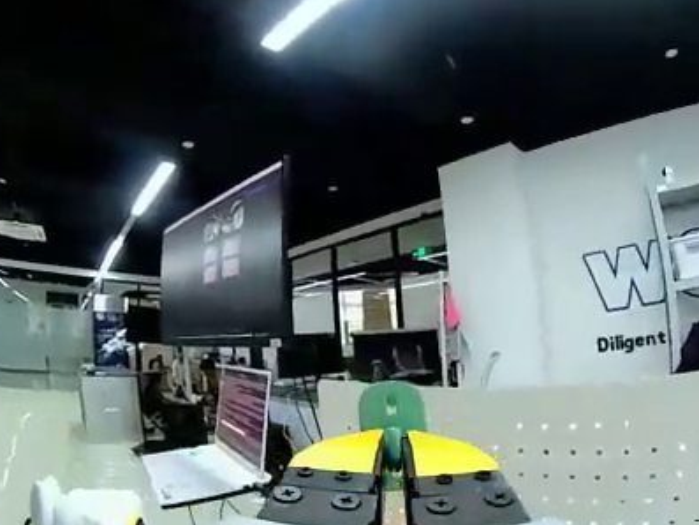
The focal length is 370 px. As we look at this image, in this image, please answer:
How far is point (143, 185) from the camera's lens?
10.816 ft

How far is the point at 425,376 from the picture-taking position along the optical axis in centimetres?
287.5

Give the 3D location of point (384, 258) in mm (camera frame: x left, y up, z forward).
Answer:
(-423, 52, 4463)

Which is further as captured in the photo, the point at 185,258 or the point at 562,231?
the point at 562,231

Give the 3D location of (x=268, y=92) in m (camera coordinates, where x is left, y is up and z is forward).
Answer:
(0.565, 1.131, 2.278)

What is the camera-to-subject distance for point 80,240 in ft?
15.555

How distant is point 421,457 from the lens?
92 millimetres

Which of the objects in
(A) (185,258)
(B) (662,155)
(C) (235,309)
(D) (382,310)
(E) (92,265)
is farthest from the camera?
(E) (92,265)

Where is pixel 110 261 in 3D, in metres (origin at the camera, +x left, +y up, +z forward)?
(3.959, 0.002, 5.209)

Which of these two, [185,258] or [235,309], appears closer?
[235,309]

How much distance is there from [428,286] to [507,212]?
147.1 cm

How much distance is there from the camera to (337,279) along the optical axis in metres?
4.923

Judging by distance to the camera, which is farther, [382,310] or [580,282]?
[382,310]

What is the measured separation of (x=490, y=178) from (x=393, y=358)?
5.658ft

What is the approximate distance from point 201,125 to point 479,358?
2.781 metres

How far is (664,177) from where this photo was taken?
5.044 ft

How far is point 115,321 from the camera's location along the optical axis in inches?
194.65

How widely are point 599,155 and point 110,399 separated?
16.625ft

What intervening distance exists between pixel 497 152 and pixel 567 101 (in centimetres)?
77.4

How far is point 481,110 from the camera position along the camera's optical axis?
7.945 feet

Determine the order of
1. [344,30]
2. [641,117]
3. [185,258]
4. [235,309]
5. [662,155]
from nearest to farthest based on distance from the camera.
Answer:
[235,309], [185,258], [344,30], [662,155], [641,117]

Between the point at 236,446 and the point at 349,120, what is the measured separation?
236.9 cm

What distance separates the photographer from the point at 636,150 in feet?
6.851
